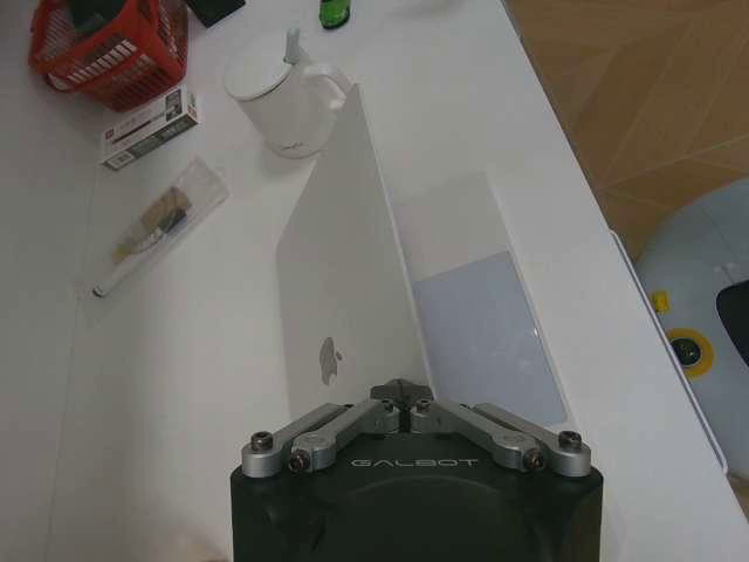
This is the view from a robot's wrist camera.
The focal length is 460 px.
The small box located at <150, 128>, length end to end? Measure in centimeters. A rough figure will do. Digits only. 15
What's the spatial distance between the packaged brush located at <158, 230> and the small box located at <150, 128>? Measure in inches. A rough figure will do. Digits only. 7
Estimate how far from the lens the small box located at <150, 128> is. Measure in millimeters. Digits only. 601
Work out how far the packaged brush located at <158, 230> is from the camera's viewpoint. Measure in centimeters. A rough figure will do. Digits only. 53
